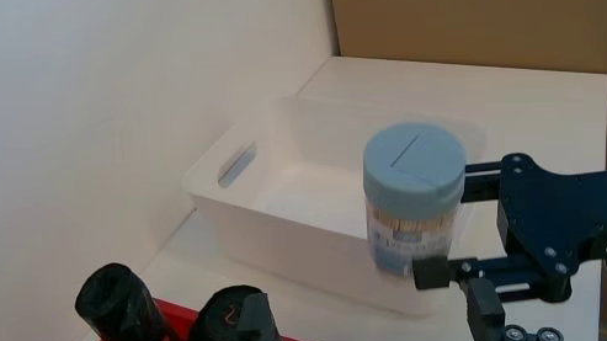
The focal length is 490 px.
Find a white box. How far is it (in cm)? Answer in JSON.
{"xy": [277, 186], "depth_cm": 66.1}
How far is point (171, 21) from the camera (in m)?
0.577
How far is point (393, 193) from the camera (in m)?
0.233
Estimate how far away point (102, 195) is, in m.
0.516
